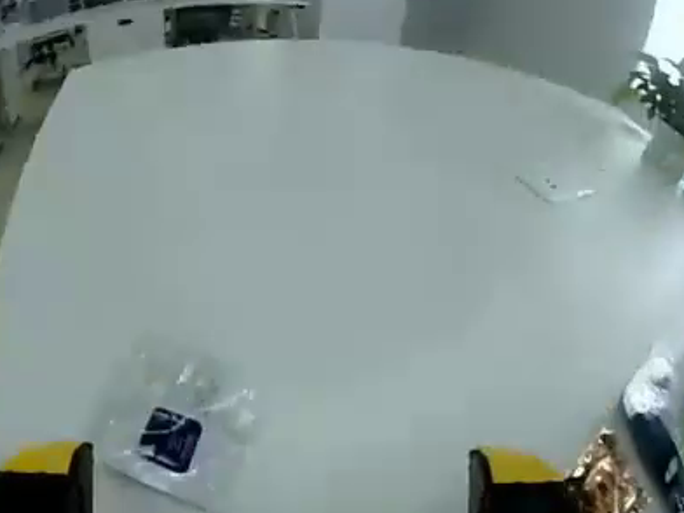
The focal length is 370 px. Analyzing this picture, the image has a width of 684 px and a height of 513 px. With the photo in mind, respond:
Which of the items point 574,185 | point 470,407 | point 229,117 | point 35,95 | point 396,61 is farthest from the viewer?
point 35,95

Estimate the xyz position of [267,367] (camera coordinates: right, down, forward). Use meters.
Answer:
(-0.031, 0.047, 0.150)

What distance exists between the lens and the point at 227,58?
0.499 meters

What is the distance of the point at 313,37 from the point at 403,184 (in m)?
2.378

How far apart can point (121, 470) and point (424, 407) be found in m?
0.127

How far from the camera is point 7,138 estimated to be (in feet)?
5.603

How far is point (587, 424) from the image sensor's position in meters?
0.150

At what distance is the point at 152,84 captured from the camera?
388 mm

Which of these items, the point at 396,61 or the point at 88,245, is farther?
the point at 396,61

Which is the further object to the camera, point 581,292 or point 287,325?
point 581,292

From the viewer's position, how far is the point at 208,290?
0.567 feet

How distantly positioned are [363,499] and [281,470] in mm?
33

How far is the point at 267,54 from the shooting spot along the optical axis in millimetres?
534

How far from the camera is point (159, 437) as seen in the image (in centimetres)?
11.7

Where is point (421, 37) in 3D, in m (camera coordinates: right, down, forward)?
(0.759, -1.906, 2.772)

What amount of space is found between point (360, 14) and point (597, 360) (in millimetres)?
2565

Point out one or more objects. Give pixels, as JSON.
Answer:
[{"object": "clear sachet", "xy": [178, 430]}]

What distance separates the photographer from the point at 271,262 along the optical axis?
194 mm
